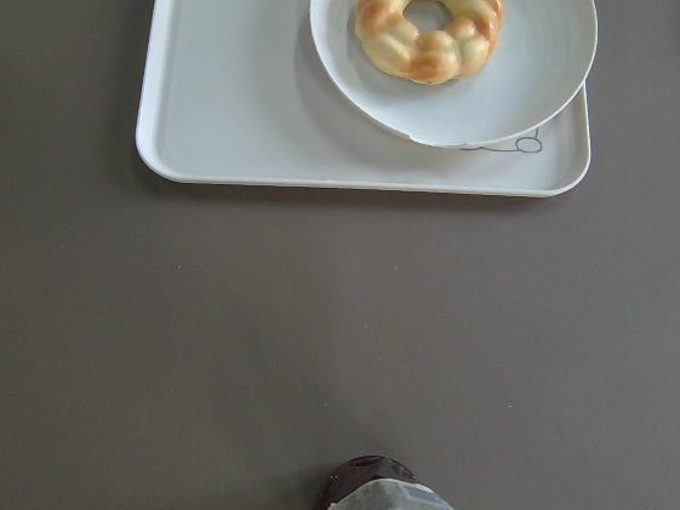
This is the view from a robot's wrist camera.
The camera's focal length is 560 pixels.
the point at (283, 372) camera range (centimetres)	35
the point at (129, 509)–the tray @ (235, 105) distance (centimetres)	27
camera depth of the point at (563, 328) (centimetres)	36
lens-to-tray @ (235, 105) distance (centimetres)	40
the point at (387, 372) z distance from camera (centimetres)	35
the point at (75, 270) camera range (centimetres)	37
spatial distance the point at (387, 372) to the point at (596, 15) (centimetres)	32
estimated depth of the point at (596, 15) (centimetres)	43
